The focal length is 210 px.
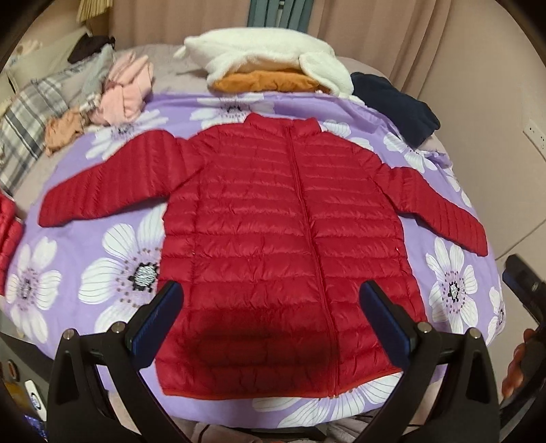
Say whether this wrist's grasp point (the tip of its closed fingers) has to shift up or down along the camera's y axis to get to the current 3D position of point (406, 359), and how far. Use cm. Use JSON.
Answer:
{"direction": "down", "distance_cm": 1.7}

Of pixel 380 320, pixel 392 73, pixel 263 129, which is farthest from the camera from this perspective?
pixel 392 73

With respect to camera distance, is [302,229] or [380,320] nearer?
[380,320]

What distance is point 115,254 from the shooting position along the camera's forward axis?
26.9cm

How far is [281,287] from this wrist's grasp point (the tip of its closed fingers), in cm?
12.1

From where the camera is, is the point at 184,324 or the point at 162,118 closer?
the point at 184,324

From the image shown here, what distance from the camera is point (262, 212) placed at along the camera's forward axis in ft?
1.01

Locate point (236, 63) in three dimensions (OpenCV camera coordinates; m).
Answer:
(-0.102, -0.437, 0.445)

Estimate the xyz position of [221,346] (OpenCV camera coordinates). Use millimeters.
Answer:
(-59, 141, 202)

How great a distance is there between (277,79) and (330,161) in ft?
1.03

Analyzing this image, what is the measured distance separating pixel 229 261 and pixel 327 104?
514mm

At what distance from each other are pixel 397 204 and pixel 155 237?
443 millimetres

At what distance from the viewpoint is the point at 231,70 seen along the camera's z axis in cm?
45.4

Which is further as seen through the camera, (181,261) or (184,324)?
(181,261)

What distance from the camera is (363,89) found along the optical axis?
21.11 inches

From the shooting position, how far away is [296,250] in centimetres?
27.2

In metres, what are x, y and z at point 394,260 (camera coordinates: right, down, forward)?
(0.201, 0.064, 0.302)

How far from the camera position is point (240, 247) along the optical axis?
27.5cm

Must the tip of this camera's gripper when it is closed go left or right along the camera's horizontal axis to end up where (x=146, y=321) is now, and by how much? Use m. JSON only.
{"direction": "left", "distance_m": 0.052}

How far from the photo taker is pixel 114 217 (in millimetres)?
303

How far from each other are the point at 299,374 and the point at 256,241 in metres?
0.18

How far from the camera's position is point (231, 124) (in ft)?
1.37

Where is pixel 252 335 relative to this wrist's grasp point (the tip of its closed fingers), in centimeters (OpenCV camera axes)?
(-2.3, 9.3, 8.1)

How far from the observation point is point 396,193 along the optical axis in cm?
36.9

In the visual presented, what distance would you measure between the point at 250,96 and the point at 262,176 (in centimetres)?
32.0

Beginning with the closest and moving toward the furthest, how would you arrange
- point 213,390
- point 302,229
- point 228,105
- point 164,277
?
point 213,390 → point 164,277 → point 302,229 → point 228,105

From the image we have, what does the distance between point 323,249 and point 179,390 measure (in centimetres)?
26.8
